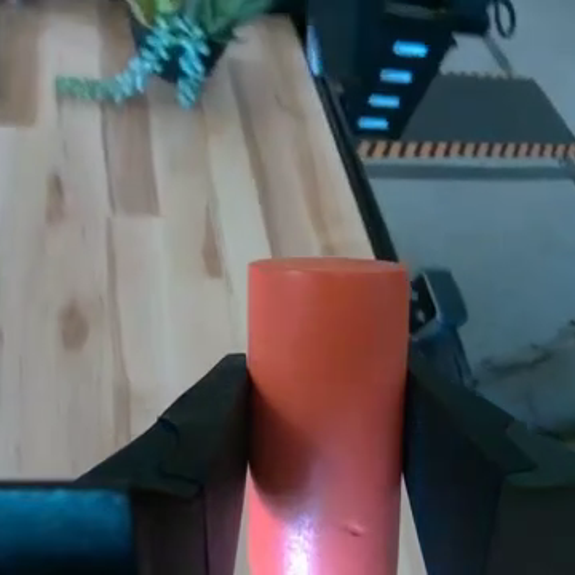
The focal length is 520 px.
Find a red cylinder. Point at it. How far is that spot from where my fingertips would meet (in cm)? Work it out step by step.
Where the fingertips would meet: pixel (323, 382), depth ≈ 11.0 cm
Red cylinder: pixel (326, 302), depth ≈ 8.3 cm
Ahead = object depth - fingertip depth = 8.3 - 11.0 = -2.7 cm
Right of the fingertips ≈ -0.2 cm
Down from the fingertips ≈ -1.7 cm
Distance = √(ahead² + right² + down²) = √((-2.7)² + (-0.2)² + (-1.7)²) = 3.2 cm
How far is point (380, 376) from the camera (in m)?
0.086
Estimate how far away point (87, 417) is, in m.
0.336
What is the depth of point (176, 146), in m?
0.475
